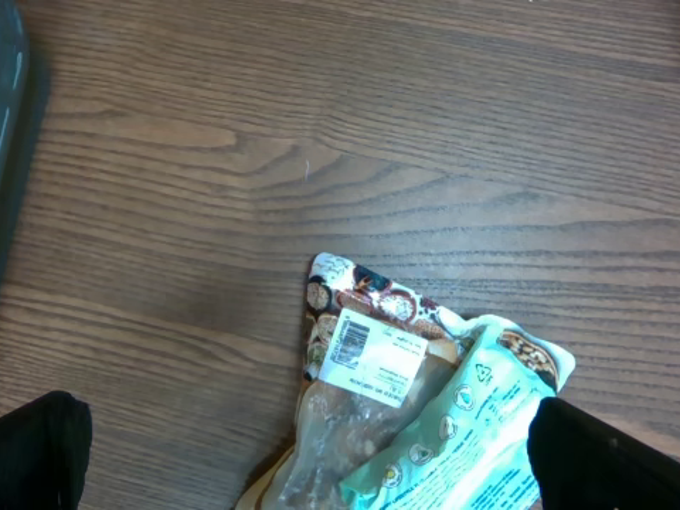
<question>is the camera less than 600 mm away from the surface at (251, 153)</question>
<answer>yes</answer>
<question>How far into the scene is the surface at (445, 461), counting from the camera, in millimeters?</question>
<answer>That's 226 mm.</answer>
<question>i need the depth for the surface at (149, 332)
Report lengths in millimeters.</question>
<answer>It's 273 mm away.</answer>
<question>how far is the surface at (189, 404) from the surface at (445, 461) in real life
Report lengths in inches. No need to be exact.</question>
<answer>About 6 in, straight-line.</answer>
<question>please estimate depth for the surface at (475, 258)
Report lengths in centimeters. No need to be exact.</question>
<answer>28 cm, roughly.</answer>
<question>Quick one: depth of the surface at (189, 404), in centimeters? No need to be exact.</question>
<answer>It's about 27 cm away.</answer>
